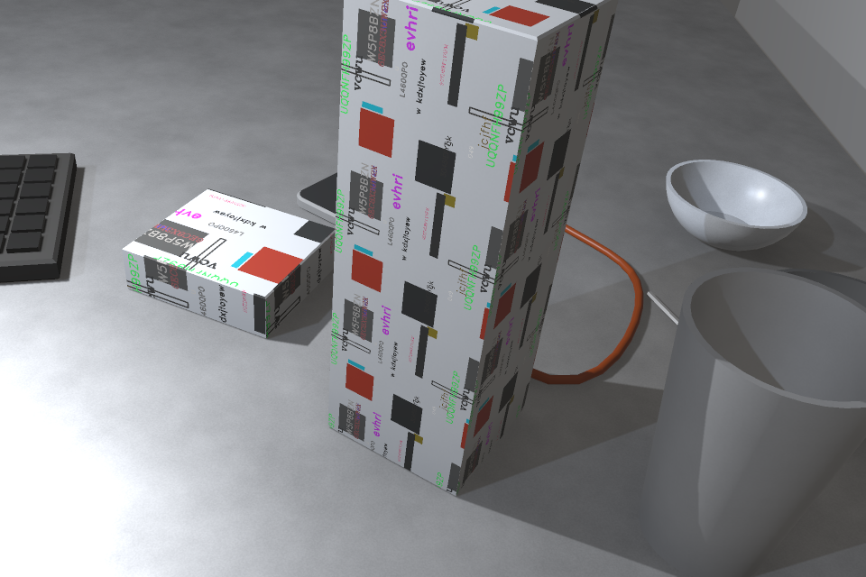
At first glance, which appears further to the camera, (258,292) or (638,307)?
(638,307)

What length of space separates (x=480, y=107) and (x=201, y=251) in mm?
233

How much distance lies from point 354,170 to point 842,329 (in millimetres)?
198

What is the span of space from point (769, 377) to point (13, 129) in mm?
533

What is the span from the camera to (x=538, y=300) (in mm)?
352

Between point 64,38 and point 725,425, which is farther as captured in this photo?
point 64,38

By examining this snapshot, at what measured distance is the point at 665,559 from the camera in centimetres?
34.1

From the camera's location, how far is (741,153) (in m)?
0.686

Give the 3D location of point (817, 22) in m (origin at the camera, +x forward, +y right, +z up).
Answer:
(1.525, 0.723, 0.499)

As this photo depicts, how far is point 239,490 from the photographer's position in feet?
1.143

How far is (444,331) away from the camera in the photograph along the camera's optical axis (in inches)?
12.35

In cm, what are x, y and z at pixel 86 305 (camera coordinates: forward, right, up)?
(43.8, -18.7, -0.9)

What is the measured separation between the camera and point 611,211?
0.582 metres

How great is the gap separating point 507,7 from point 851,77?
4.403ft

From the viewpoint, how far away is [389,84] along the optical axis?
0.897ft

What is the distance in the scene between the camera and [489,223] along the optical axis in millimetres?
278

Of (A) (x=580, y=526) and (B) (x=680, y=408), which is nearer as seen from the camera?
(B) (x=680, y=408)

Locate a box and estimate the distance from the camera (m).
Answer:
[231,261], 0.437 m
